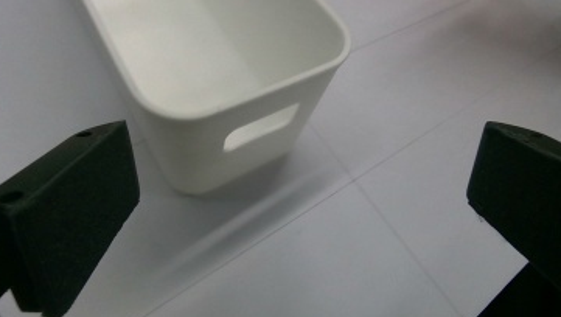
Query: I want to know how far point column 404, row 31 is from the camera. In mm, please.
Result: 306 mm.
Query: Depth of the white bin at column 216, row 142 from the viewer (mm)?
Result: 147 mm.
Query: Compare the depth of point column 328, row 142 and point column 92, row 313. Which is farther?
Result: Point column 328, row 142.
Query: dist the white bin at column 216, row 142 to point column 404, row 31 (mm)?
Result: 238 mm.
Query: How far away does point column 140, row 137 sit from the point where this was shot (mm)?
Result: 213 mm.
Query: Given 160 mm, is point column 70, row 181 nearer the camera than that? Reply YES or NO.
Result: YES.
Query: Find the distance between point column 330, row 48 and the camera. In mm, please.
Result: 164 mm.
